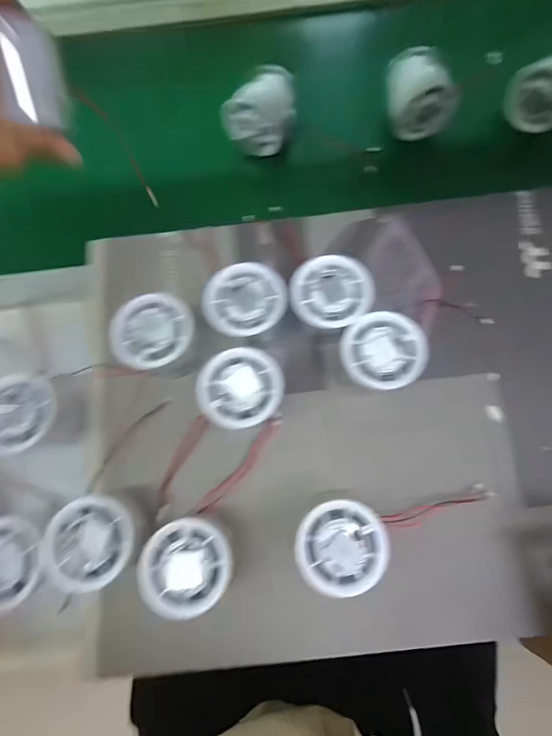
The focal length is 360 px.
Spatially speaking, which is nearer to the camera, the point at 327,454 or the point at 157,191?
the point at 327,454

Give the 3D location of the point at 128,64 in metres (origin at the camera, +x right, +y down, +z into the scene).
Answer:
(-0.137, -0.283, 0.335)

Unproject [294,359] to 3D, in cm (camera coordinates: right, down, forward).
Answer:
(1.6, -0.7, 31.1)

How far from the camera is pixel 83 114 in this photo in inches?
12.09

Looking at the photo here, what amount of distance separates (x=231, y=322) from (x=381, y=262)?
161 millimetres

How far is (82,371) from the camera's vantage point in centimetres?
31.8

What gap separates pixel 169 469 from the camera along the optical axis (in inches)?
11.77

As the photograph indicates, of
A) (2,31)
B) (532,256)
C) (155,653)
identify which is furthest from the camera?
(532,256)

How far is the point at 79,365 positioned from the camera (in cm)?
31.9

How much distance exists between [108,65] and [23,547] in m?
0.406

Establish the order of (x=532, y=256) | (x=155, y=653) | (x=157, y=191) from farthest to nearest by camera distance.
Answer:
(x=157, y=191) > (x=532, y=256) > (x=155, y=653)

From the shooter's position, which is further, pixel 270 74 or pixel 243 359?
pixel 270 74

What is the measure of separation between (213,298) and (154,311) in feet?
0.151

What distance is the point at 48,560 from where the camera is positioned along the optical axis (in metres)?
0.240

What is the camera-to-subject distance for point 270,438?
0.300m

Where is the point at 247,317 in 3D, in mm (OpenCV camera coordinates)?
(-22, -39, 273)

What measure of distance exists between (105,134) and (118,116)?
3.5 centimetres

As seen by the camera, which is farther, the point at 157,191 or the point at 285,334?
the point at 157,191

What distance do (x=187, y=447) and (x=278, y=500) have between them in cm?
8.8

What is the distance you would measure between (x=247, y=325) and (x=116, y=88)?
0.270m

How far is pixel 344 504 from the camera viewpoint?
9.58 inches

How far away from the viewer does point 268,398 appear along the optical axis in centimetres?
26.0

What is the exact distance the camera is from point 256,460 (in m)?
0.295
